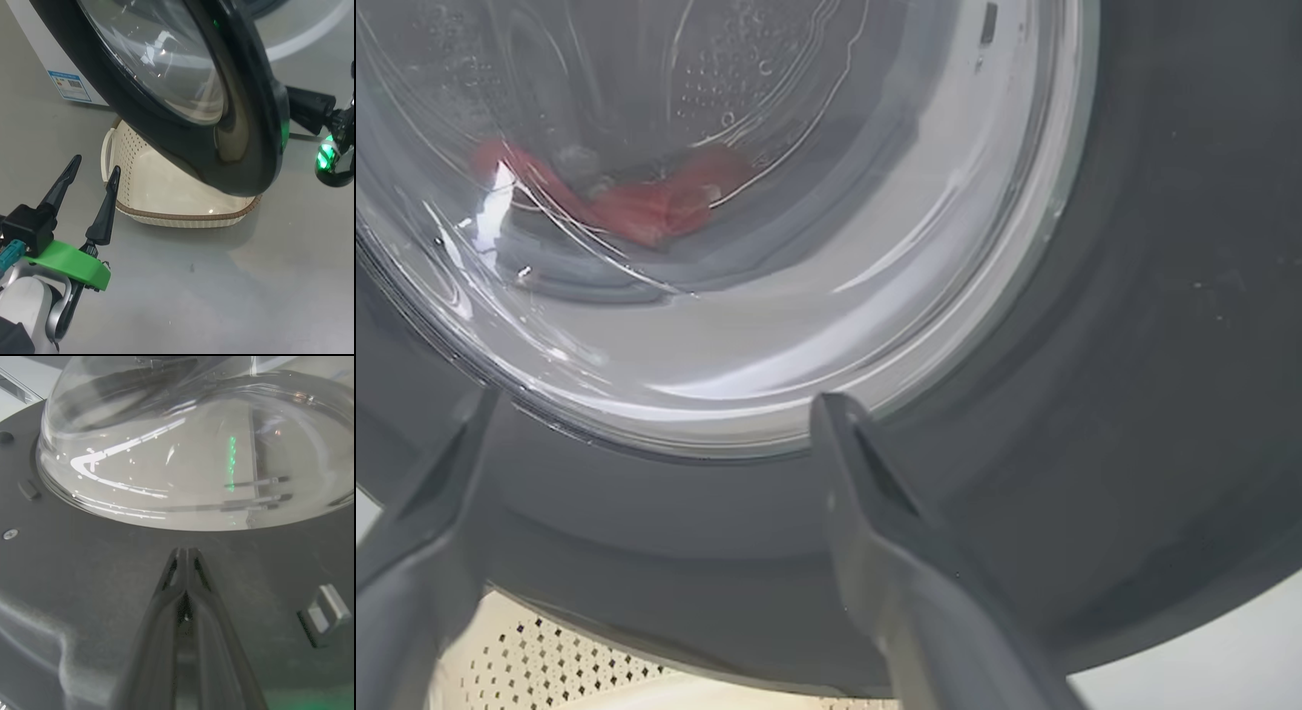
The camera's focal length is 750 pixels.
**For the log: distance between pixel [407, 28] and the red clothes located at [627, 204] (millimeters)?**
About 148 millimeters, straight-line.

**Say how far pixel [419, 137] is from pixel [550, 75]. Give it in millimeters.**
Roughly 75 millimeters.

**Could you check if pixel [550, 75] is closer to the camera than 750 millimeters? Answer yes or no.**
Yes

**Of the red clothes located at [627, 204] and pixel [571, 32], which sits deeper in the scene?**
The more distant is the red clothes located at [627, 204].

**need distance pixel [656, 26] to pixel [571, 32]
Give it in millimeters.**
I'd say 44 millimeters.

